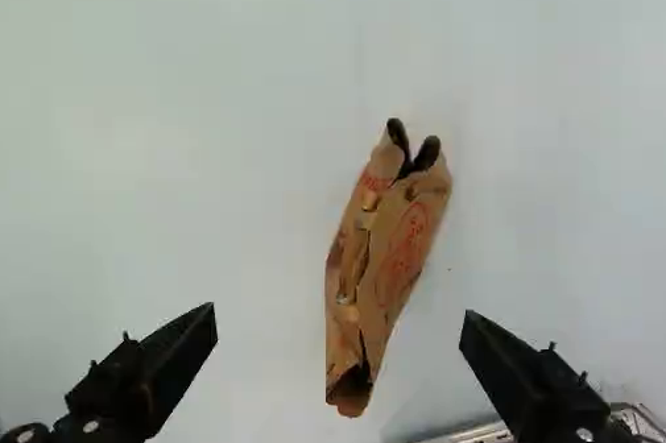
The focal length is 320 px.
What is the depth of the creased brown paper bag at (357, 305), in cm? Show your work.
True size ~ 30.5 cm
Edges: (325, 389), (414, 159)
Apparent size = sqrt((414 - 325)**2 + (389 - 159)**2) = 247 px
Depth = focal length * true size / apparent size = 320 * 30.5 / 247 = 39.5 cm
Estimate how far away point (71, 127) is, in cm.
79.0
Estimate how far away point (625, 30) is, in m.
0.582
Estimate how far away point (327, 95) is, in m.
0.684
